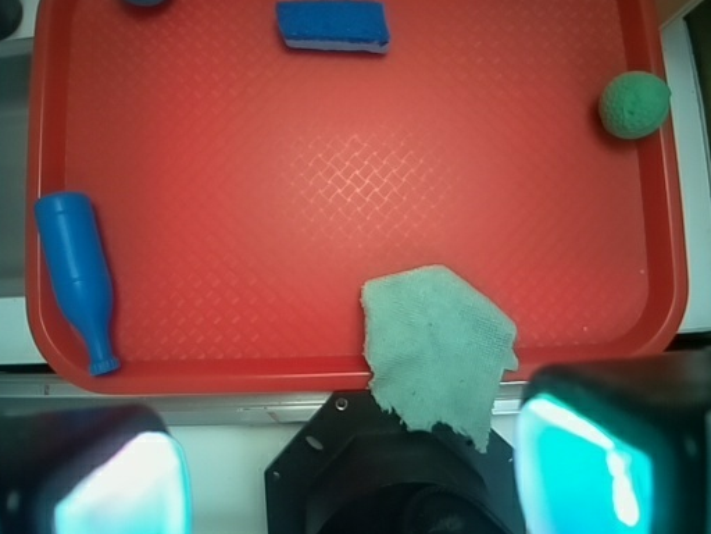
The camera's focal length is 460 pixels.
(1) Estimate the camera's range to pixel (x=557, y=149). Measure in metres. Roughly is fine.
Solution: The depth is 0.30 metres.
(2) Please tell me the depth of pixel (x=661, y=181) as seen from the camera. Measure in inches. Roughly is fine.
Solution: That's 11 inches.
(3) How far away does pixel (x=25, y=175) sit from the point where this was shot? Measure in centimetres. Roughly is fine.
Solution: Close to 30 centimetres.
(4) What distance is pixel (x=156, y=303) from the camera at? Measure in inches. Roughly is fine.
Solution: It's 11 inches away.
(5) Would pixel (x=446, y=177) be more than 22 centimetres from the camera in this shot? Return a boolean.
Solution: True
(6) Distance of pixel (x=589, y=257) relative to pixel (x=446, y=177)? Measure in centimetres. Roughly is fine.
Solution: 11 centimetres or so.
